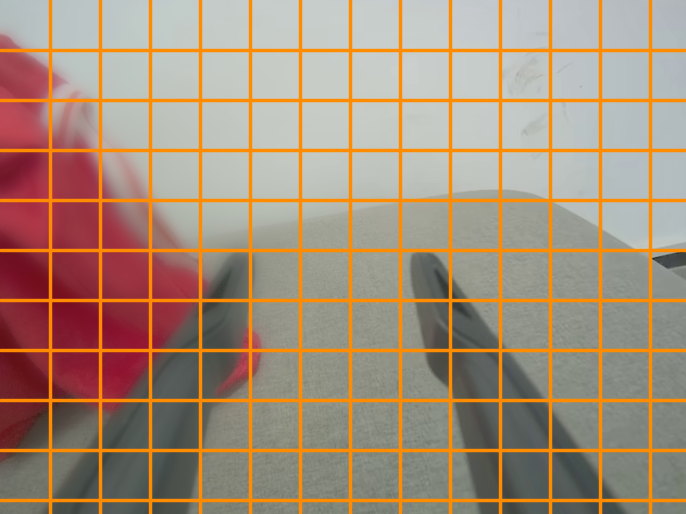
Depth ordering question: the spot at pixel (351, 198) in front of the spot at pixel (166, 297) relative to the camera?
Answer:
no
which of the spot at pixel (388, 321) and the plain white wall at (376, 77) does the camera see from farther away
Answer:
the plain white wall at (376, 77)
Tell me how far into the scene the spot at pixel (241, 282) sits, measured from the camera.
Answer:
9.6 centimeters
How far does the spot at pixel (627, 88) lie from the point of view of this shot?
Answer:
66.0 centimeters
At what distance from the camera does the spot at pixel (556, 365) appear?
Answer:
26.1 centimeters
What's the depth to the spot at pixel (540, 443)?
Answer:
6.3 centimeters
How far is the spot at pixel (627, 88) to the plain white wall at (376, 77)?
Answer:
43.7 centimeters
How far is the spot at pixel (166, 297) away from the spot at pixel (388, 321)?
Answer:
16.2 centimeters
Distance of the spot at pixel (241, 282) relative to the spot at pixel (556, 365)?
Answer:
24.0 centimeters
